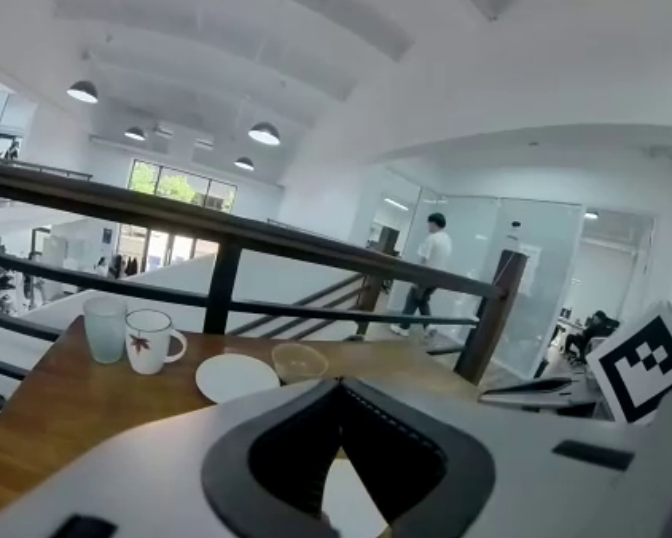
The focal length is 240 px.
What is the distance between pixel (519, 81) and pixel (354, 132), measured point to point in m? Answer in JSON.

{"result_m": 2.33}

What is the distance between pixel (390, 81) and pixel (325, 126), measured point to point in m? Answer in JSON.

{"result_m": 1.58}

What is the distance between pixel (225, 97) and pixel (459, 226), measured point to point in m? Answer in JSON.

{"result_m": 4.89}

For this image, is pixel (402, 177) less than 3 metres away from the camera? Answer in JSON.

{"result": false}

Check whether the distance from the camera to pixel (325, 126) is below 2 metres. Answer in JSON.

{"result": false}

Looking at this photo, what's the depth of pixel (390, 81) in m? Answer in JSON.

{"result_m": 2.67}

